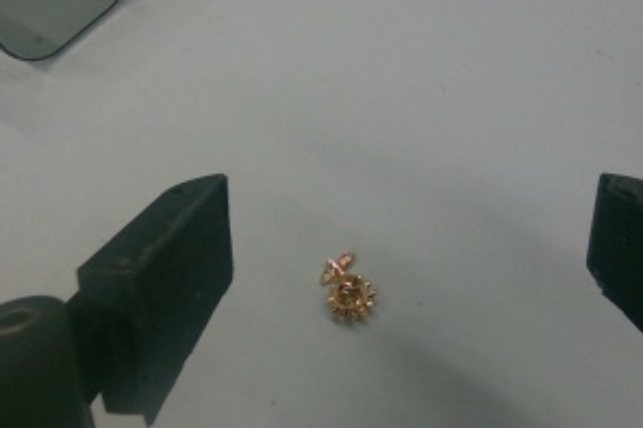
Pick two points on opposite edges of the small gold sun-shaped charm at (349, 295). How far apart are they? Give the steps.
True size ≈ 2.1 cm
Endpoints: (337, 256), (358, 320)
Size in the image = √((358 − 337)² + (320 − 256)²) = 67 px
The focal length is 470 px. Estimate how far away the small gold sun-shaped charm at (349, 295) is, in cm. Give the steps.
Distance = focal length × true size ÷ size in the image = 470 × 2.1 ÷ 67 = 14.7 cm
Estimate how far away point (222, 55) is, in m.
0.197
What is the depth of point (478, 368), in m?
0.140
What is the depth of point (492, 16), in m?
0.212
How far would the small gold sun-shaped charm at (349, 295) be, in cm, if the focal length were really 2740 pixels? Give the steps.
Distance = focal length × true size ÷ size in the image = 2740 × 2.1 ÷ 67 = 85.9 cm
